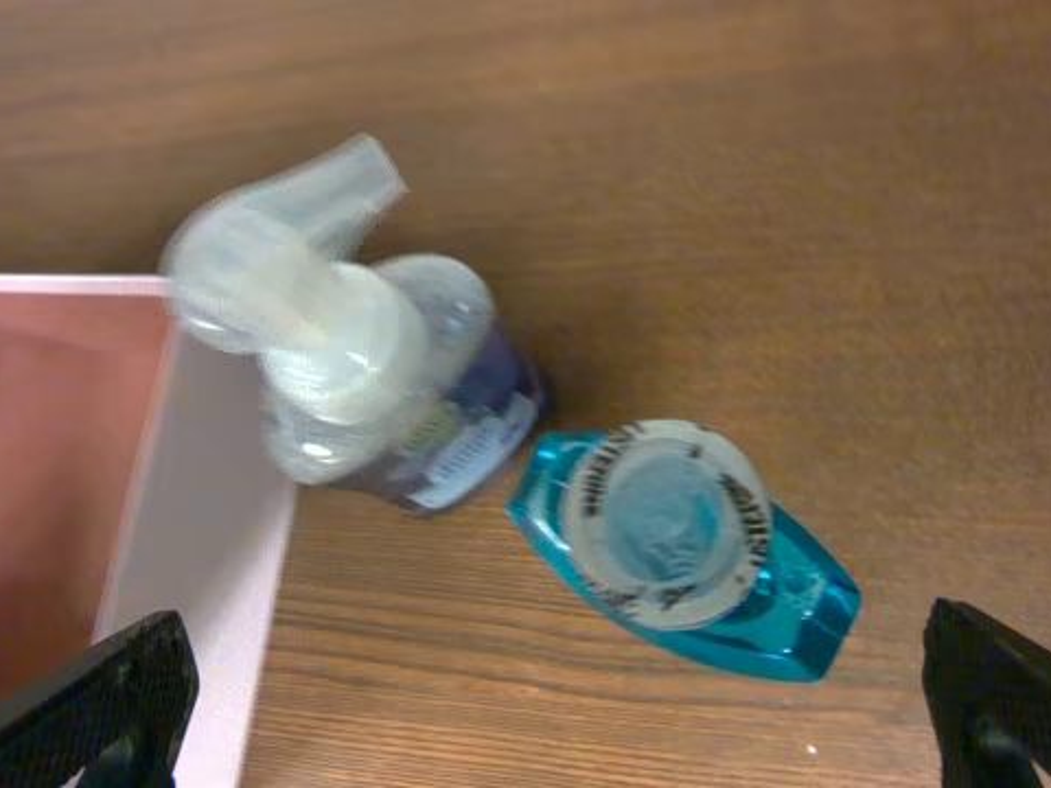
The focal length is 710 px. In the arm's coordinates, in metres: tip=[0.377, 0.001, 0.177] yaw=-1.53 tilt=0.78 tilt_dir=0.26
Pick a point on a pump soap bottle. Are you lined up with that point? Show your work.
Pump soap bottle: at (403, 397)
Spot straight below the gripper: (635, 639)
Offset right in the picture ≈ -0.053 m
Offset up in the picture ≈ 0.065 m
Picture right, in the arm's axes = (cos(yaw), sin(yaw)) = (cos(-1.53), sin(-1.53)) = (0.041, -0.999)
Picture up, in the arm's axes = (-sin(yaw), cos(yaw)) = (0.999, 0.041)
Move = offset right × picture right + offset up × picture up = -0.053 × (0.041, -0.999) + 0.065 × (0.999, 0.041) = (0.063, 0.056) m
Goal = tip + move = (0.377, 0.001) + (0.063, 0.056) = (0.440, 0.057) m
Length of the move = √(0.063² + 0.056²) = 0.084 m
Lined up (within 0.02 m)? 0.084 ≥ 0.02, so no
